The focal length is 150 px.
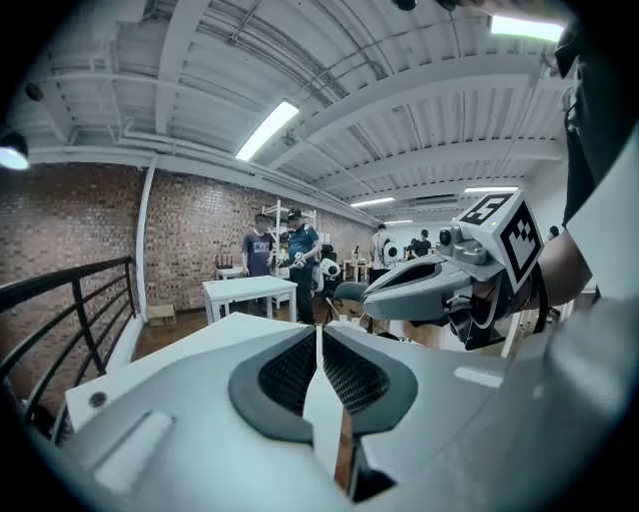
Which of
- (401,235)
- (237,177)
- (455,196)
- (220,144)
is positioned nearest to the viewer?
(220,144)

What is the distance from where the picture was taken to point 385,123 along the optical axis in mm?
1666

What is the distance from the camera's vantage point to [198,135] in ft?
5.482

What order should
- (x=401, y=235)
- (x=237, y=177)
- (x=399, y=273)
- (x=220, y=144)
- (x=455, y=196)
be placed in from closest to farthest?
1. (x=399, y=273)
2. (x=220, y=144)
3. (x=237, y=177)
4. (x=455, y=196)
5. (x=401, y=235)

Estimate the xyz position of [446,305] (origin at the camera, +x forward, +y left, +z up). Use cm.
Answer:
(10.5, -10.9, -4.3)

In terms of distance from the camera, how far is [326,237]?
14.441ft

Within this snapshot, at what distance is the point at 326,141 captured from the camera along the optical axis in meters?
2.196

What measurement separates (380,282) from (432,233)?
5251 mm

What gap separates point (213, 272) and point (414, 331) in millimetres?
3345

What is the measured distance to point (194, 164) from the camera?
1.899m

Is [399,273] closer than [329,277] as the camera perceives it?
Yes

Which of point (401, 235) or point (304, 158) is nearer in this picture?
point (304, 158)

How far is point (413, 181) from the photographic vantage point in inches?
129.28

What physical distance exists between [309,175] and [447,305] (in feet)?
12.735

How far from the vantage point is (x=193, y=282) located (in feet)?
6.928

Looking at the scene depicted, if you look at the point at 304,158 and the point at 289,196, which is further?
the point at 289,196

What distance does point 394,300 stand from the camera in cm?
12.1

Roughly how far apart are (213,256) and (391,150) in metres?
3.718

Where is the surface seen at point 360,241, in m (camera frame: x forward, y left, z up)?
(5.837, -1.597, 0.551)

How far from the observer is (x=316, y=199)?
407.3 cm

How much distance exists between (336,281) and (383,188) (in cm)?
298.2

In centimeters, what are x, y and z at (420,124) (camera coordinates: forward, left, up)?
(152.1, -146.5, 189.7)

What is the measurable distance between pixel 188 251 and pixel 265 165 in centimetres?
207.3
